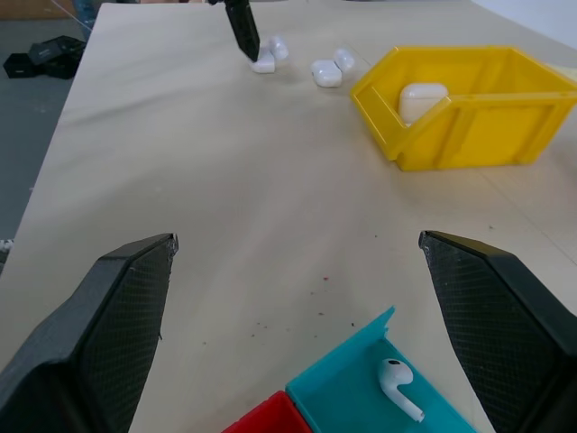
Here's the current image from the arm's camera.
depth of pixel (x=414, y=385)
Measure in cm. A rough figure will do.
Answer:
About 19 cm.
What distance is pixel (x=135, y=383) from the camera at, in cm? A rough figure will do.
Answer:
About 7 cm.
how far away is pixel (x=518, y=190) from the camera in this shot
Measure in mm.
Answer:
About 339 mm.
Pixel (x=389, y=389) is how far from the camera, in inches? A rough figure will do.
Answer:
About 7 in.
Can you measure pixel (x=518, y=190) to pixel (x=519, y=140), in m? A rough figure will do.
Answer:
About 0.05 m.
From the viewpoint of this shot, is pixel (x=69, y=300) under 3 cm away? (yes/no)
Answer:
No.
